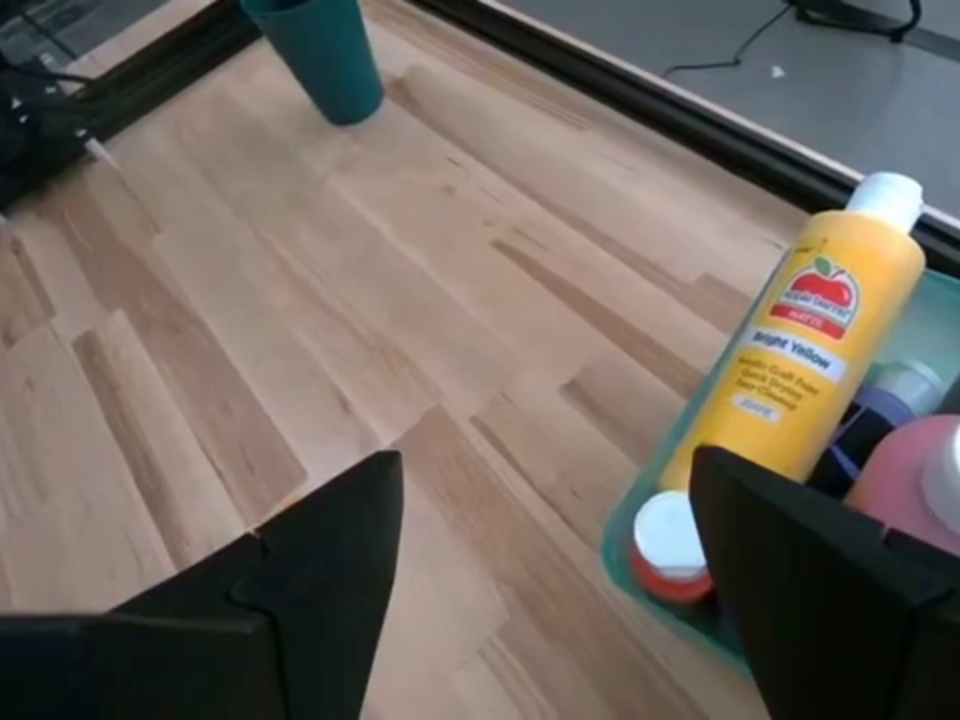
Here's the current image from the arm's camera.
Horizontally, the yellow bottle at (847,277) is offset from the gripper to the right.
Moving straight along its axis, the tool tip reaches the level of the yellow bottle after 15 cm.
